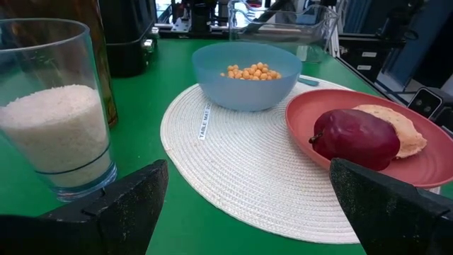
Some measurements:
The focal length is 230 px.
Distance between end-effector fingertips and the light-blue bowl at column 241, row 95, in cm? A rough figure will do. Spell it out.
Twenty-one centimetres
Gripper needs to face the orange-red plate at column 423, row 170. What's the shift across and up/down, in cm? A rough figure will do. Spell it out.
Right twenty-one centimetres; down seven centimetres
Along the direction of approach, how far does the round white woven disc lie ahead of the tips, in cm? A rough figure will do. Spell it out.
Fourteen centimetres
